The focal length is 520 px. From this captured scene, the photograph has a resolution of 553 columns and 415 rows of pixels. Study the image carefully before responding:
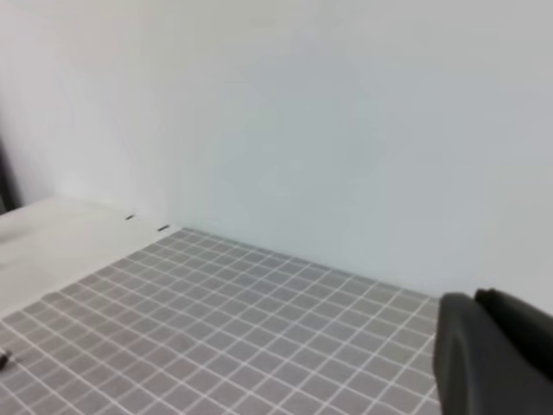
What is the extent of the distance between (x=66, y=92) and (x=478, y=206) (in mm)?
786

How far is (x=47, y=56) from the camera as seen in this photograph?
1007 mm

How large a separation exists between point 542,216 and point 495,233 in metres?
0.06

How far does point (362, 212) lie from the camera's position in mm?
719

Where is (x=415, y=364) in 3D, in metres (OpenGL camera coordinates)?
(0.160, -0.154, -0.572)

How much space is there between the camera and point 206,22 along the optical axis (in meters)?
0.74

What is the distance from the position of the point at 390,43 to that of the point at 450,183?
0.18 metres

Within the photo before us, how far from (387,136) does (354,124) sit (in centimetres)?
4.6

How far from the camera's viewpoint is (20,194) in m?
1.32

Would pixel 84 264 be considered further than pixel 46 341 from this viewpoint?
Yes

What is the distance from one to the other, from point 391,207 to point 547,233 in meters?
0.18

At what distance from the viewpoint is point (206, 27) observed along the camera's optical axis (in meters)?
0.74

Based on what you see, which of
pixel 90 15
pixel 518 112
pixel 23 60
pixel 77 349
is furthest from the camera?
pixel 23 60

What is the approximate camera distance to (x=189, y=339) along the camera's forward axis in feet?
2.14

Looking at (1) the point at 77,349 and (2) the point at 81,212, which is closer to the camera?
(1) the point at 77,349

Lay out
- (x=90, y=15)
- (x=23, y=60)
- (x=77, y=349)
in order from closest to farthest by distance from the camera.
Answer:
(x=77, y=349) → (x=90, y=15) → (x=23, y=60)

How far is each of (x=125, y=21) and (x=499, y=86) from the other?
572 millimetres

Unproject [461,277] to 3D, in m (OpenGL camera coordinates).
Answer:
(0.247, -0.070, -0.670)

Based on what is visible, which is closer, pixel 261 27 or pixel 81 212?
pixel 261 27

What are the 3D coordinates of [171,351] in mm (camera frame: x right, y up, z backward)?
(-114, -156, -634)

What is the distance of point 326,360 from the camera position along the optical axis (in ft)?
1.94

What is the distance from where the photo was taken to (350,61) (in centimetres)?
63.3

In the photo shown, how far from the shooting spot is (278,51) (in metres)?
0.69
